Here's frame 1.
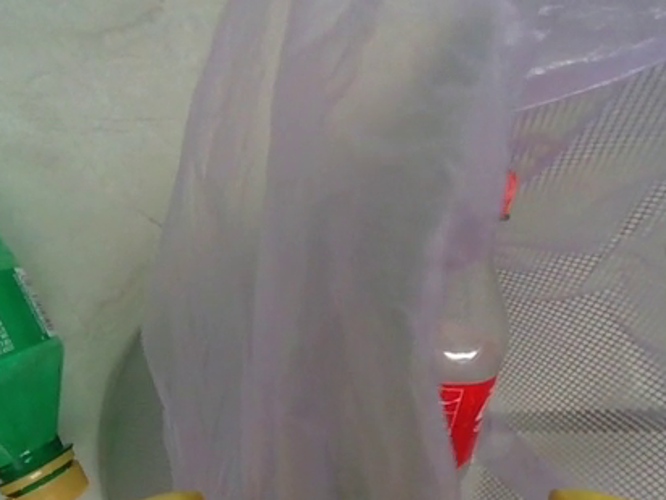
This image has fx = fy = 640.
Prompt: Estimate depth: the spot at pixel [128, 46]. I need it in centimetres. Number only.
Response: 35.9

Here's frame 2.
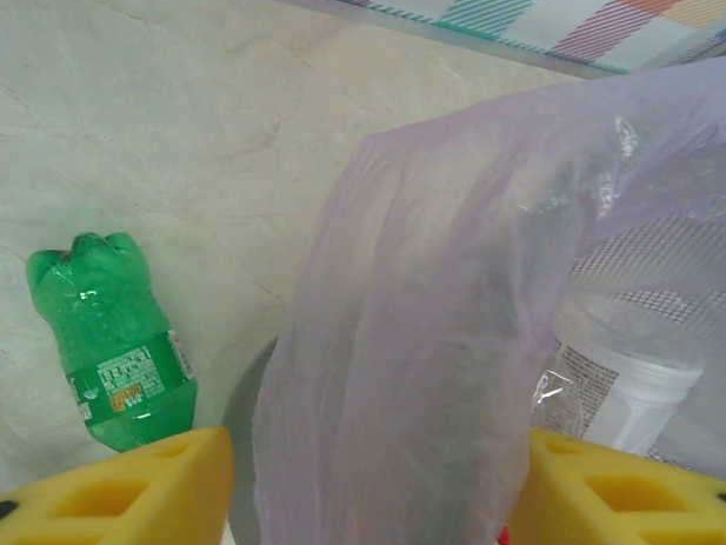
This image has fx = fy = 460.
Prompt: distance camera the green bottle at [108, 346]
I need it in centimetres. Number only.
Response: 24.5

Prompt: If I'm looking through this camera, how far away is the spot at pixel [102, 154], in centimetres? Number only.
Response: 31.2

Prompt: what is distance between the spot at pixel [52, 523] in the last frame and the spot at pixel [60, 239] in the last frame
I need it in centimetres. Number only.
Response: 28.4

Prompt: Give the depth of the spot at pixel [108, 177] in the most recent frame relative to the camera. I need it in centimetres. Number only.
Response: 31.1

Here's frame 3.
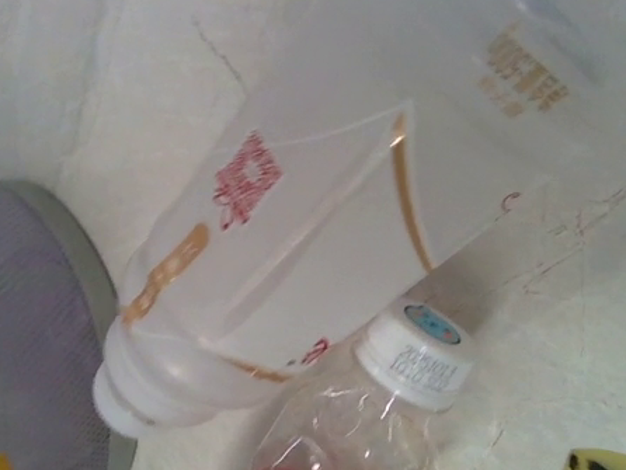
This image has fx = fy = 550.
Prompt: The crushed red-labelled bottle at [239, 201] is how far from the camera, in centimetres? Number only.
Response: 13.2

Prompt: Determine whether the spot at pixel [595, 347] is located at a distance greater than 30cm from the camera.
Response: no

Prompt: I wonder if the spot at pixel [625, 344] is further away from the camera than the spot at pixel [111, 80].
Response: no

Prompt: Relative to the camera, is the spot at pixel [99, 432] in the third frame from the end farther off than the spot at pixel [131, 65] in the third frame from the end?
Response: no

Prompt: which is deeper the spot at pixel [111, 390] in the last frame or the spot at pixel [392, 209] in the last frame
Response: spot at pixel [111, 390] in the last frame

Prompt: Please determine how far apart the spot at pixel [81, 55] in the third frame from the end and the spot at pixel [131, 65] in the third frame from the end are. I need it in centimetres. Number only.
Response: 2.5

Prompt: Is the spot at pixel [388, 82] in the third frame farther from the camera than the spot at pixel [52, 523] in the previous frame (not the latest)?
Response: yes

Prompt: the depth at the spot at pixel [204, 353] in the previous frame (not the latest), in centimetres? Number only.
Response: 31.8

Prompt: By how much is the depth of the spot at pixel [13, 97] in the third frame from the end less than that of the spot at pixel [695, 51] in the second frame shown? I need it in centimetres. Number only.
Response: 31.8

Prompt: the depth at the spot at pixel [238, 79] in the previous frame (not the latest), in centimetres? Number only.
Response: 37.0

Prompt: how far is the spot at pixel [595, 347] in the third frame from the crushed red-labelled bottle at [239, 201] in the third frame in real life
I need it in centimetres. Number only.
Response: 10.0

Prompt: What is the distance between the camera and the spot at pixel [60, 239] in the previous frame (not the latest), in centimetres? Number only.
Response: 29.1

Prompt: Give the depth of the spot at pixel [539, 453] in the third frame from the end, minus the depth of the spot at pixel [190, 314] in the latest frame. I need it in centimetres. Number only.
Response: 18.9

